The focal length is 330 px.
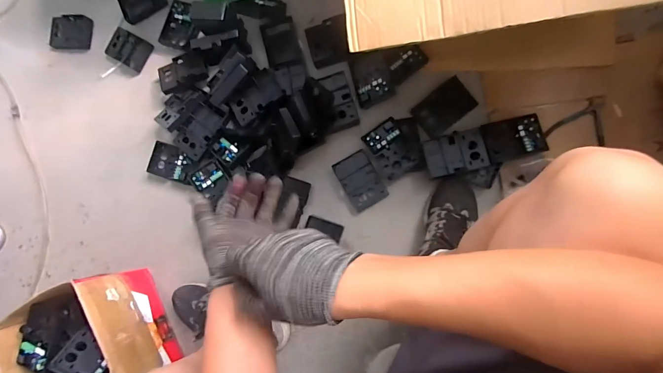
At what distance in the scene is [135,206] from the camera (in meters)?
0.879

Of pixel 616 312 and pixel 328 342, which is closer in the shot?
pixel 616 312

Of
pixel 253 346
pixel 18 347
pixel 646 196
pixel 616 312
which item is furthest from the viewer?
pixel 18 347

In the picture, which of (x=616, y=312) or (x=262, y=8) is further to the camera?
(x=262, y=8)

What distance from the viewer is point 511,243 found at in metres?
0.329

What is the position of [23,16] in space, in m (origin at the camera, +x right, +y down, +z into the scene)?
(-0.841, -0.466, 0.899)

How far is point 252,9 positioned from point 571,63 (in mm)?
734

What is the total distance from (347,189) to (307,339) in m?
0.354

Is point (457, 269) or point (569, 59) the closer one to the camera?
point (457, 269)

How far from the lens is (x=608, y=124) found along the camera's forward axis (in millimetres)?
691

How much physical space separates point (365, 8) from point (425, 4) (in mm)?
82

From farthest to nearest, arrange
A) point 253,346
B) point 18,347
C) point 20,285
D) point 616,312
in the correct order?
point 20,285, point 18,347, point 253,346, point 616,312

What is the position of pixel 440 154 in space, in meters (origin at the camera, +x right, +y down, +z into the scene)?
(0.233, -0.069, 0.705)

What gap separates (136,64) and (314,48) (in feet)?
1.587

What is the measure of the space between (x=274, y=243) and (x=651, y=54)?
89.2 cm

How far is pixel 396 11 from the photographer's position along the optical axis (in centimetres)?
45.5

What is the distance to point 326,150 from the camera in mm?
795

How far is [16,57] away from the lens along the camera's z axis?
898mm

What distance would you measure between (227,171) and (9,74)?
0.696 metres

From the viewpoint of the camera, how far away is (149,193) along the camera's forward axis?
870 mm

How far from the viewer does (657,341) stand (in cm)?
19.0

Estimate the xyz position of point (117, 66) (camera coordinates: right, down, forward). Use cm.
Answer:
(-56.8, -31.8, 87.3)

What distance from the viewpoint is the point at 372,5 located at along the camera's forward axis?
0.458m
